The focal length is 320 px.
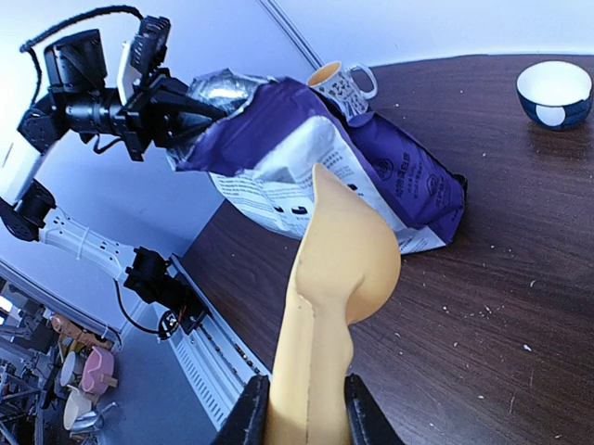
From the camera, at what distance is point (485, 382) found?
9.38 inches

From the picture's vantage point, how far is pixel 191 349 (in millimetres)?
525

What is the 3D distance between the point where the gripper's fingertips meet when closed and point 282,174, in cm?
17.8

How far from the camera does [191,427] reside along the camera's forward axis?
409mm

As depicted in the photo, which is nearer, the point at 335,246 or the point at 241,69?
the point at 335,246

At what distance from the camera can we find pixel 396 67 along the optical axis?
0.692 meters

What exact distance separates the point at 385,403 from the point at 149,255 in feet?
1.604

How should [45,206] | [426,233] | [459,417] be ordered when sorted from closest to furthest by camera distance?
[459,417] < [426,233] < [45,206]

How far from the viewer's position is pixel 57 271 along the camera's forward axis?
0.625m

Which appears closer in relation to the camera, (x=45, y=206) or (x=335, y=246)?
(x=335, y=246)

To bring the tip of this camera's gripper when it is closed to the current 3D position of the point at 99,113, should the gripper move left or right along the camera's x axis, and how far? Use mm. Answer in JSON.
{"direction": "left", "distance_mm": 226}

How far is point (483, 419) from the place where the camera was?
0.218 metres

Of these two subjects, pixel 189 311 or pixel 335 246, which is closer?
pixel 335 246

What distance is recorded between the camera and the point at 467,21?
19.75 inches

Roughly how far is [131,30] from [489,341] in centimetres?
90.6

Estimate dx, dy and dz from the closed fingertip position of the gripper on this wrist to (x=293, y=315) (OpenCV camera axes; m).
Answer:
(-0.004, -0.024, 0.005)

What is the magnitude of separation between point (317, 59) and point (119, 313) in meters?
0.967

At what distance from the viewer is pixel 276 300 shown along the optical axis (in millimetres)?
479

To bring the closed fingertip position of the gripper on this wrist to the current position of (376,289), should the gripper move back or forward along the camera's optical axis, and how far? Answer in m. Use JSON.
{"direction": "forward", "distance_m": 0.027}

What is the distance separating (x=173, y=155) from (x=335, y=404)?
1.023 ft

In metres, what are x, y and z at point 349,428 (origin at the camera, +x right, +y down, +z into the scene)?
(0.012, 0.055, 0.069)

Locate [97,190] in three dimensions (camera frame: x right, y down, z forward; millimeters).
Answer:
(-496, -72, 655)

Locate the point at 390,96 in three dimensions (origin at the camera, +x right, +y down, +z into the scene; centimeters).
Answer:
(19.1, -26.6, 62.6)

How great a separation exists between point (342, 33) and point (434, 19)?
0.290 meters

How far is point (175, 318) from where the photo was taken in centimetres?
61.3

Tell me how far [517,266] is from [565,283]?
0.196 feet

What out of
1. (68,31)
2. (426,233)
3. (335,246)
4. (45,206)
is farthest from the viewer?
(68,31)
